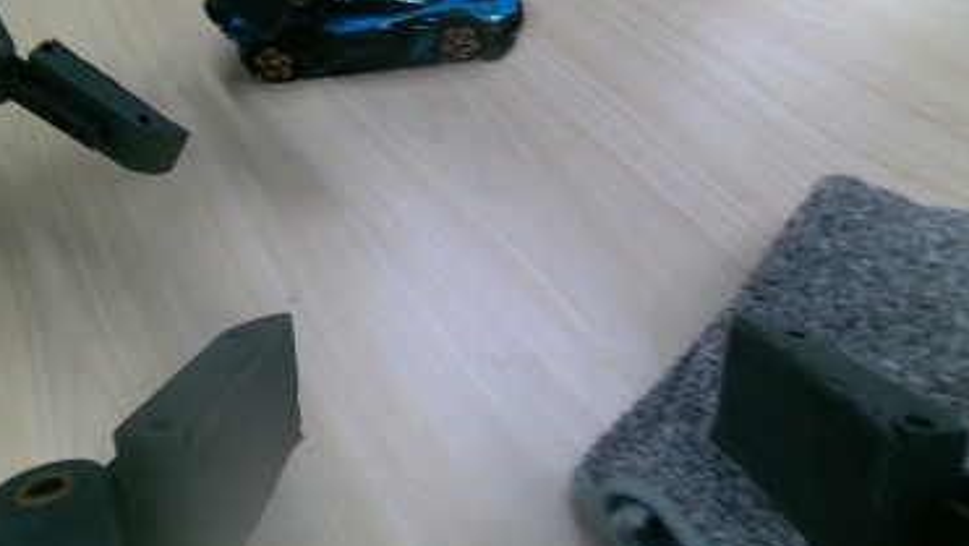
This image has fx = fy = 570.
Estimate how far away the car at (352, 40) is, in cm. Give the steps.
True size ≈ 13.2 cm
Endpoints: (233, 40), (513, 40)
Apparent size = 513 − 233 = 280 px
Distance = focal length × true size ÷ apparent size = 570 × 13.2 ÷ 280 = 26.9 cm
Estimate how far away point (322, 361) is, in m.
0.200
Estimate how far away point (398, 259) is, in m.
0.220
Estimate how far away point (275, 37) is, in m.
0.264
